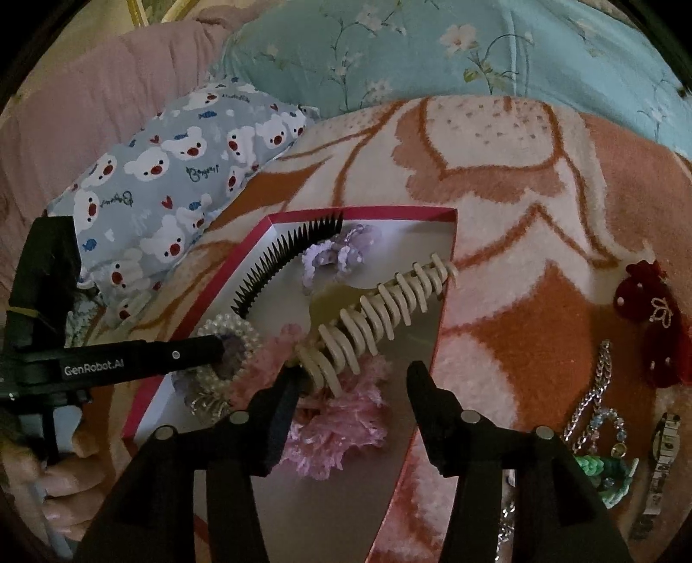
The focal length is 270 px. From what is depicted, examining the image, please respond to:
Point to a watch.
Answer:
[664,458]

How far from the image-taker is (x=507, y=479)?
3.85 inches

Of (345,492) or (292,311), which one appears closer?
(345,492)

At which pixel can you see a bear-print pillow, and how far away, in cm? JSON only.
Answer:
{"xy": [173, 173], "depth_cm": 30.2}

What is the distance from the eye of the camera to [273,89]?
0.432 metres

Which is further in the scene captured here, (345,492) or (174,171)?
(174,171)

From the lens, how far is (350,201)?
0.303 metres

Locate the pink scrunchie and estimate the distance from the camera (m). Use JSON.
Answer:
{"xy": [337, 428], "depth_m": 0.117}

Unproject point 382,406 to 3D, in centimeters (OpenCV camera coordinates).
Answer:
(1.7, 5.6, 13.0)

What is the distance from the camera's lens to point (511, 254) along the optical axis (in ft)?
0.620

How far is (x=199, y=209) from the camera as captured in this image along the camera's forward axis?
354mm

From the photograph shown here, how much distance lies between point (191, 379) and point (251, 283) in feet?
0.349

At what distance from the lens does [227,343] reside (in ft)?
0.582

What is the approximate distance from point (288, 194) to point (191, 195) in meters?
0.152

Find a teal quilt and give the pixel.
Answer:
(433, 51)

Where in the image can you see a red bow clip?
[653,320]

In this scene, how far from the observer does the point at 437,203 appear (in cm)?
25.0

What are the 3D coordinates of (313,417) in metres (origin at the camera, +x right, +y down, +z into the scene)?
(-0.018, 0.058, 0.121)

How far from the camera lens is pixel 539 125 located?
23.4cm

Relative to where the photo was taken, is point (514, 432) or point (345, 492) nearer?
point (514, 432)

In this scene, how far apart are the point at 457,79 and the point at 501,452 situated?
46.2 centimetres

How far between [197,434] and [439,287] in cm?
14.2
